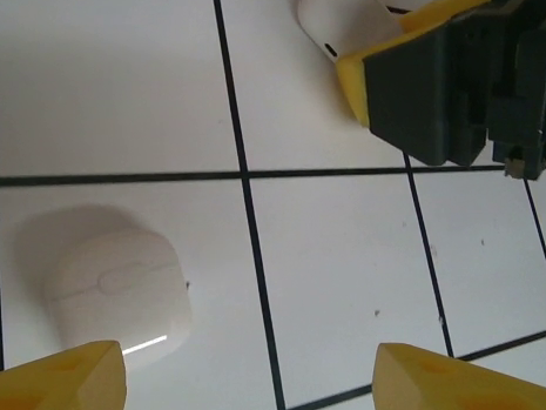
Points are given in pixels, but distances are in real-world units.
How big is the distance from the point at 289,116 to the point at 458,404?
0.169 metres

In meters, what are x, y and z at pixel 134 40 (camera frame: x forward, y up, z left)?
(0.193, 0.070, 0.059)

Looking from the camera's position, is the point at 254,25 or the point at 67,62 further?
the point at 254,25

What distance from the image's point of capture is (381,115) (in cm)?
21.3

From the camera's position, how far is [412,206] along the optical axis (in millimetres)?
250

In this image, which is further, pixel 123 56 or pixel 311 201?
pixel 311 201

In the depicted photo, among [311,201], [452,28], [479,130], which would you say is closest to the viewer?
[452,28]

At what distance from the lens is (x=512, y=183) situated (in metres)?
0.297

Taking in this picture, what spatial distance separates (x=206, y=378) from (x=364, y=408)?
7.6 cm

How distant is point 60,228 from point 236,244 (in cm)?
7.0

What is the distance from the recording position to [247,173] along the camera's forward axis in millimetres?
205

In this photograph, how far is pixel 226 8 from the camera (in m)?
0.220

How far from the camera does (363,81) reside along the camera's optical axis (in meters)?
0.211

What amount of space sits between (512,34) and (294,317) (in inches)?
5.39

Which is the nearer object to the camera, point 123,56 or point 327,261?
point 123,56

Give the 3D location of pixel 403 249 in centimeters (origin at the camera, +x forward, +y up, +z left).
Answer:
(23.9, -2.2, -6.5)

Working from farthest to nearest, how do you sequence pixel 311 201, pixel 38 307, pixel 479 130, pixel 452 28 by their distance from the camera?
pixel 311 201 → pixel 479 130 → pixel 452 28 → pixel 38 307

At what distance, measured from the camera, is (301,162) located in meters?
0.221

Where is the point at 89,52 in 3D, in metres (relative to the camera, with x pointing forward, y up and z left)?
(0.182, 0.062, 0.074)

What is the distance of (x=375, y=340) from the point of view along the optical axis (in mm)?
218

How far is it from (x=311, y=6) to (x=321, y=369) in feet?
0.578

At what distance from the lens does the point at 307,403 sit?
0.636 ft

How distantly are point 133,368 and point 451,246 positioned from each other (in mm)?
178
